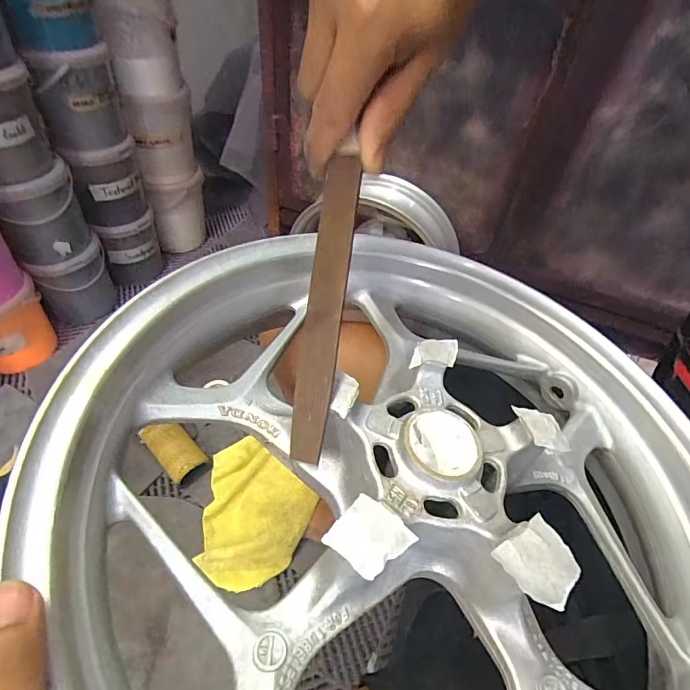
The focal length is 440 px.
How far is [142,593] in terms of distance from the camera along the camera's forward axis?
0.665 m

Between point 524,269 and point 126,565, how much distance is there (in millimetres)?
964

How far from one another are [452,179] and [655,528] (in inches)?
32.72

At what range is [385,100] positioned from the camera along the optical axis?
21.9 centimetres

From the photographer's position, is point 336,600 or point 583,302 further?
point 583,302

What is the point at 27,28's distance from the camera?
778mm

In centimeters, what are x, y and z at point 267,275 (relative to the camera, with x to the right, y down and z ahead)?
(-5.7, -5.1, 32.5)

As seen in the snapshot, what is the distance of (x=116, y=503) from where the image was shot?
0.724ft

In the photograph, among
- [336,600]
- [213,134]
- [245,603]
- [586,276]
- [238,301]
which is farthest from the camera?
[213,134]

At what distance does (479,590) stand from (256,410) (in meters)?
0.155

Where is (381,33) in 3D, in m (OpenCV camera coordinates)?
(0.016, -0.136, 0.194)

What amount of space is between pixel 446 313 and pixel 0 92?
844 mm

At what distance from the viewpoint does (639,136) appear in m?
0.773

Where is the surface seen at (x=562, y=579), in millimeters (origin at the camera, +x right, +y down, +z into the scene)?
(95, 102, 193)

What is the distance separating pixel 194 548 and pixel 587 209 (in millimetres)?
959

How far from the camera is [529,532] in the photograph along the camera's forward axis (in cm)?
20.5

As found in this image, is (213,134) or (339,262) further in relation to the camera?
(213,134)

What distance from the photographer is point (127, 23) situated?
0.926 meters

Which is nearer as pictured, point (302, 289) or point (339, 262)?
point (339, 262)

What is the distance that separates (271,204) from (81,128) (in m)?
0.496

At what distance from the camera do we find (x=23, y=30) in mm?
780

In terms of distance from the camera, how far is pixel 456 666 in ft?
0.939

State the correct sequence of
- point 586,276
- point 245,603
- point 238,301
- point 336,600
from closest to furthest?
point 336,600
point 238,301
point 245,603
point 586,276
